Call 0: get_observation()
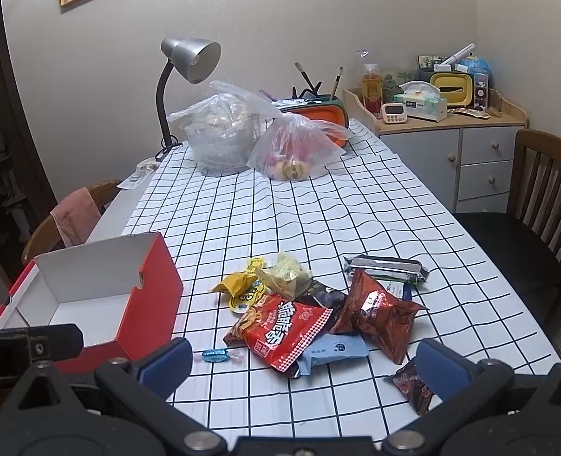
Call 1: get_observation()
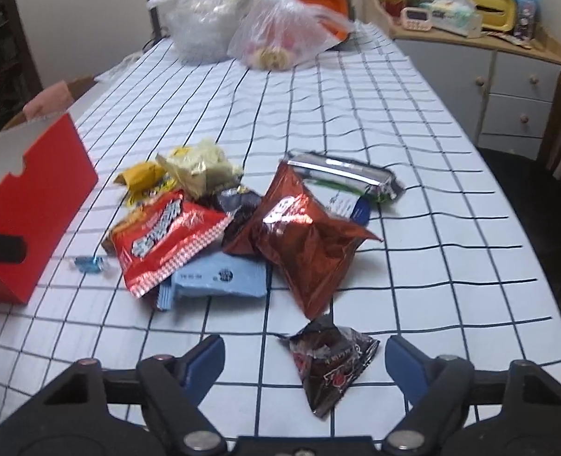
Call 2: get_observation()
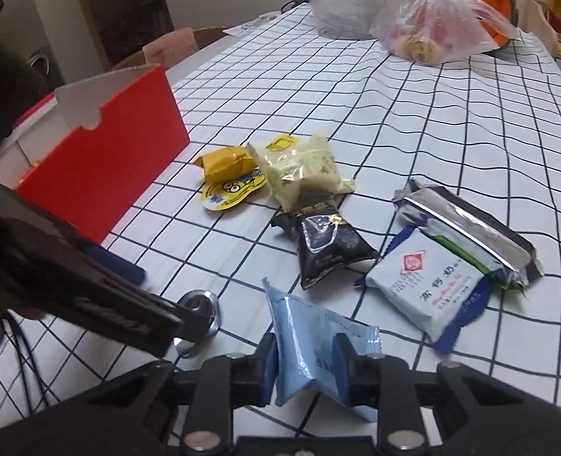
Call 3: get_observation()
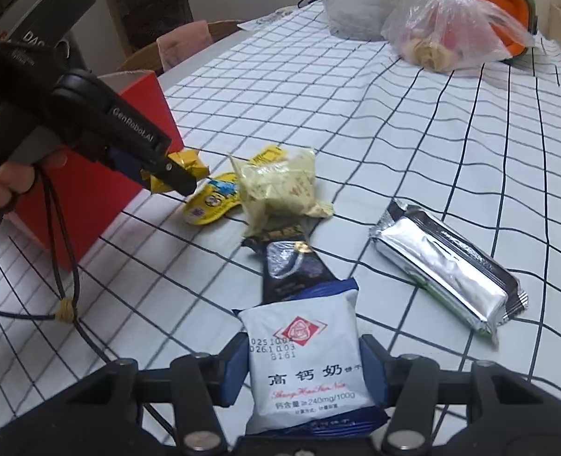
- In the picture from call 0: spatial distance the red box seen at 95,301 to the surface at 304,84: 0.994 m
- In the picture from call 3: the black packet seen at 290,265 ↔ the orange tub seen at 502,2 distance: 0.548 m
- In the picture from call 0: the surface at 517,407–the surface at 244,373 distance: 0.357 m
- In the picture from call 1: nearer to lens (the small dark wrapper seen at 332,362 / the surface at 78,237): the small dark wrapper seen at 332,362
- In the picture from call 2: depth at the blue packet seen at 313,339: 0.130 m
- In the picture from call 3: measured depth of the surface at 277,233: 0.241 m
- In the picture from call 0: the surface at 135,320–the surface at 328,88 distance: 1.080 m
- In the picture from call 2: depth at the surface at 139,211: 0.334 m
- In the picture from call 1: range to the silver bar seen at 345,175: 0.313 m
